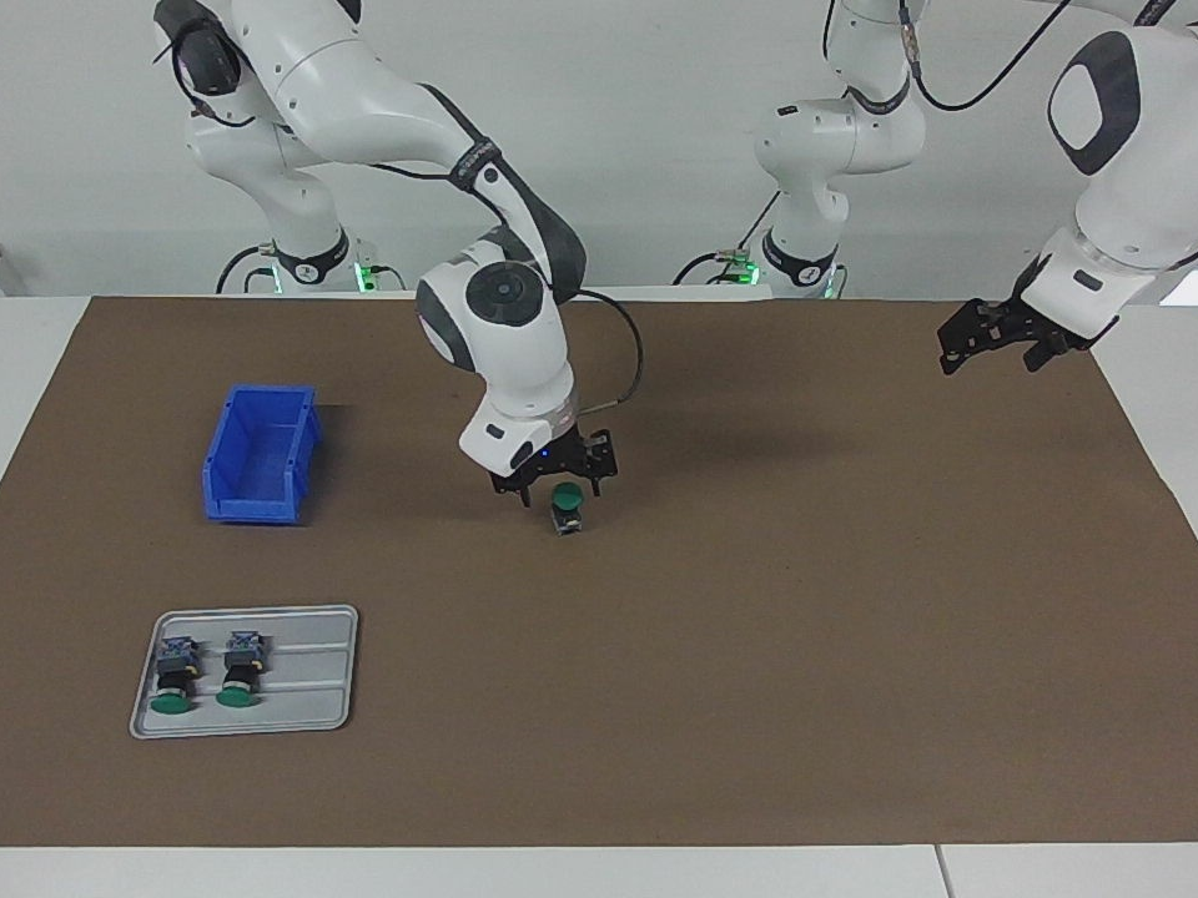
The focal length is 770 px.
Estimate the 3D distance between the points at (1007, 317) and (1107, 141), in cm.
17.6
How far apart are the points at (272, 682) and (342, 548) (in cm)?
18.1
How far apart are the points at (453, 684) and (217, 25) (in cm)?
72.4
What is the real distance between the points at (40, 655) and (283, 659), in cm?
28.0
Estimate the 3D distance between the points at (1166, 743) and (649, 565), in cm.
60.1
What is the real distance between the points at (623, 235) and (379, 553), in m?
1.236
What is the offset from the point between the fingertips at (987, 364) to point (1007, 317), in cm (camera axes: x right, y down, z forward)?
-3.5, -3.4, -9.4
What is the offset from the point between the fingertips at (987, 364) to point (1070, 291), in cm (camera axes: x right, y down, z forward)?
-4.9, -3.6, -20.2
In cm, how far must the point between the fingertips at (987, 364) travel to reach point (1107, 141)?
27.6
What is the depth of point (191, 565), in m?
0.957
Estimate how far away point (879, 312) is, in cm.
123.3
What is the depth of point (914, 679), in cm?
88.5
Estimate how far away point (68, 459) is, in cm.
104.2
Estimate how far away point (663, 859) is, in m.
0.776
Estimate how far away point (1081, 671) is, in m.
0.899
